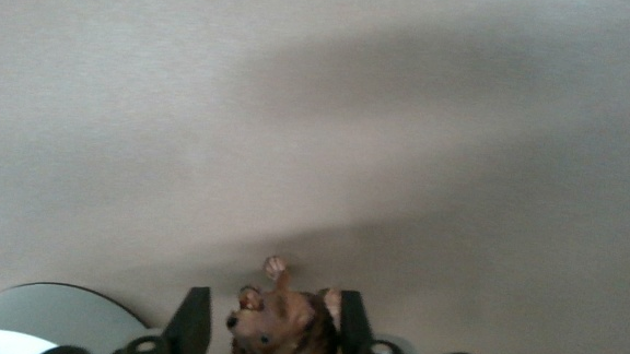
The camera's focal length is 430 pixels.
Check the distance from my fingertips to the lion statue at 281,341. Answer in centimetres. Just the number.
3.6
